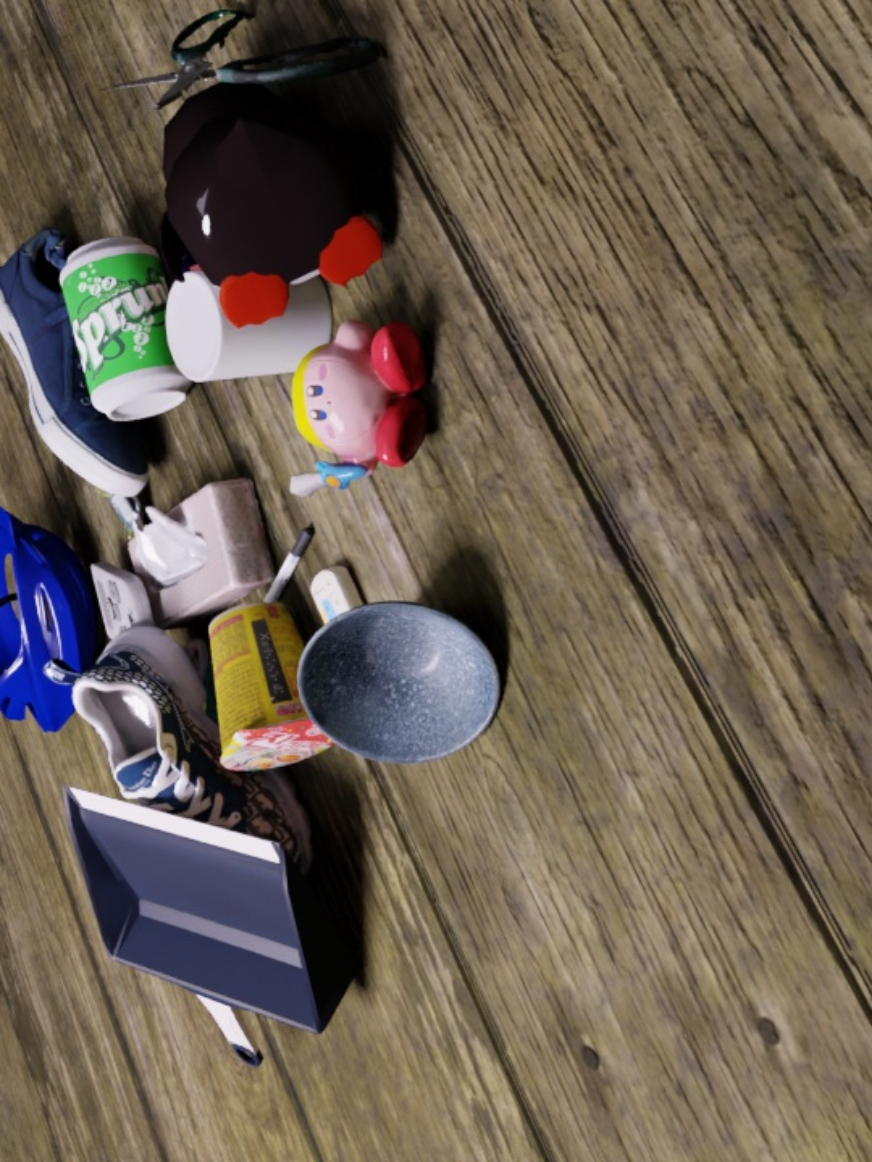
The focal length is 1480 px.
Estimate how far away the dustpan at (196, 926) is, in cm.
123.0
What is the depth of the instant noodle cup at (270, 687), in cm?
117.3
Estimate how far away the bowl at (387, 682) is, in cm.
102.1
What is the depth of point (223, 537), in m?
1.234
